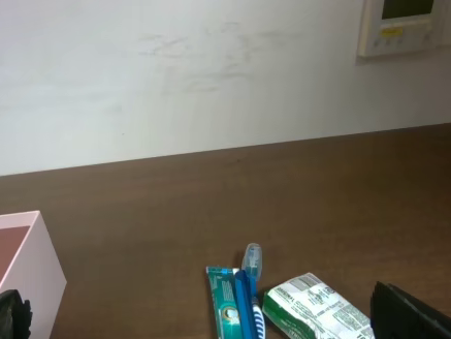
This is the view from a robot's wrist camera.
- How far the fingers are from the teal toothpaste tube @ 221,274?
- That's about 243 millimeters.
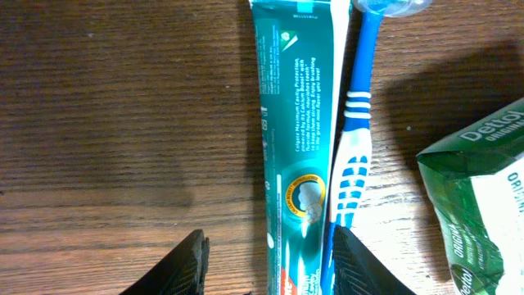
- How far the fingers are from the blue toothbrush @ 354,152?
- That's about 47 millimeters.
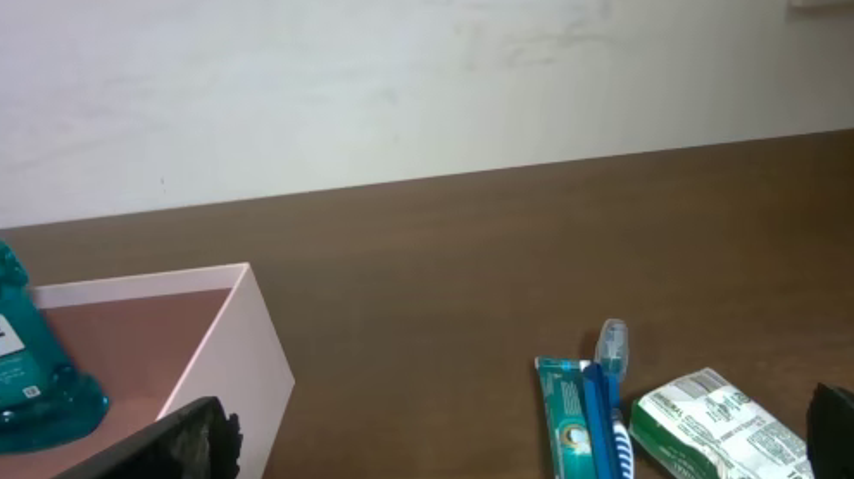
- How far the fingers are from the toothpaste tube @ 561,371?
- That's about 246 millimeters.
